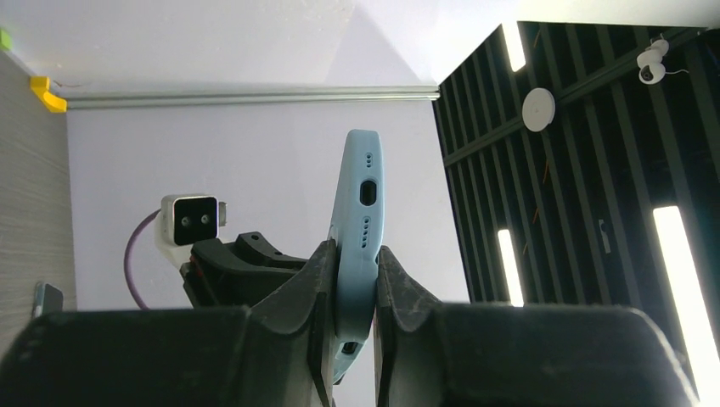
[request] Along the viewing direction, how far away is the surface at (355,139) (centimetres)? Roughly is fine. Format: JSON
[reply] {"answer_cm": 14}
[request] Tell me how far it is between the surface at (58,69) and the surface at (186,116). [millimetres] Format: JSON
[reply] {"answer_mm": 251}
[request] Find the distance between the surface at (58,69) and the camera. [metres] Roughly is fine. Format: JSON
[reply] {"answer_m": 0.70}
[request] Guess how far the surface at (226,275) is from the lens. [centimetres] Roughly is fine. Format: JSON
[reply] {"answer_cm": 27}
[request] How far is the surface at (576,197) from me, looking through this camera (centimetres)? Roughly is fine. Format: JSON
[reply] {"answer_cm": 207}
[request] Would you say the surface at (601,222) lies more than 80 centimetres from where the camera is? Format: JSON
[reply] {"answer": true}
